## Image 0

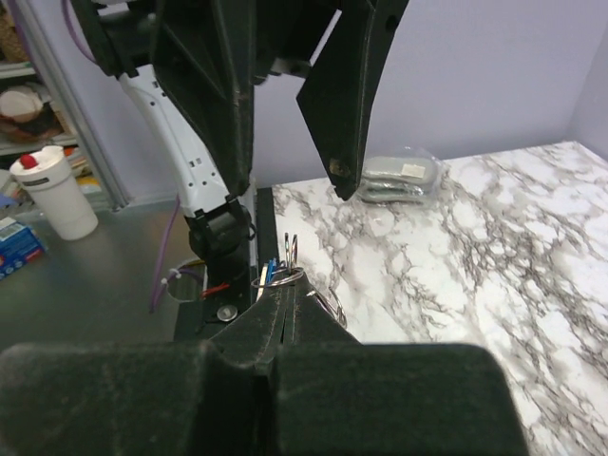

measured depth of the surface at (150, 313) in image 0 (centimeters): 58
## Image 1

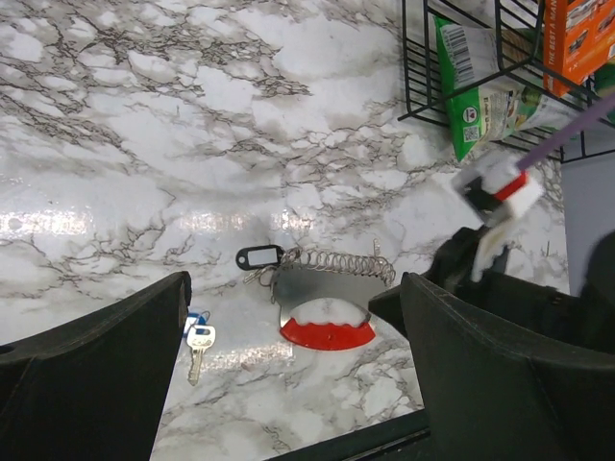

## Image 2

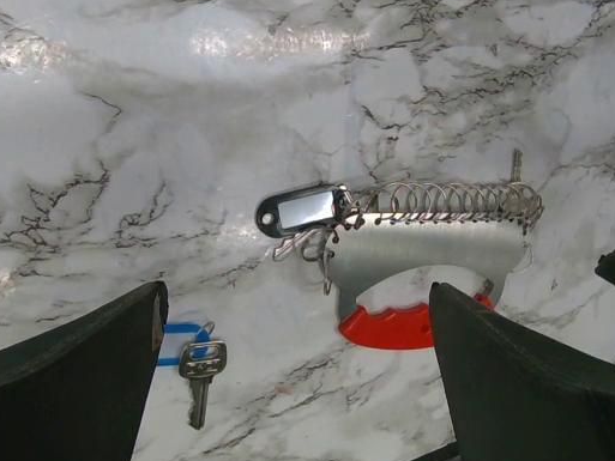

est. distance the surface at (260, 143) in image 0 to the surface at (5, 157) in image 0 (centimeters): 209
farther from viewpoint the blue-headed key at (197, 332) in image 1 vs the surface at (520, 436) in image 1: blue-headed key at (197, 332) in image 1
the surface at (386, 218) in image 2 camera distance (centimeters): 27
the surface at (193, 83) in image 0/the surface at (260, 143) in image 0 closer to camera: surface at (193, 83) in image 0
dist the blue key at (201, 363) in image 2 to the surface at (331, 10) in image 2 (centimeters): 19
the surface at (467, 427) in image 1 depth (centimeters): 9
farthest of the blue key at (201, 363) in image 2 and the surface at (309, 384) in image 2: surface at (309, 384) in image 2
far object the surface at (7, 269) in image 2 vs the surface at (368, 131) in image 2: surface at (368, 131) in image 2
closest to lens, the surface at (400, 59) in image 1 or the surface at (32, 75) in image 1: surface at (32, 75) in image 1
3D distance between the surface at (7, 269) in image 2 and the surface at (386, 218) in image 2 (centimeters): 19
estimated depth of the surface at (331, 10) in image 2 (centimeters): 22
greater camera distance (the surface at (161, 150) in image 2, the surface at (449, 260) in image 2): surface at (449, 260) in image 2
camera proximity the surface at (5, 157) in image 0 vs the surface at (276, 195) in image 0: surface at (276, 195) in image 0
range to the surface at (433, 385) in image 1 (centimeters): 11
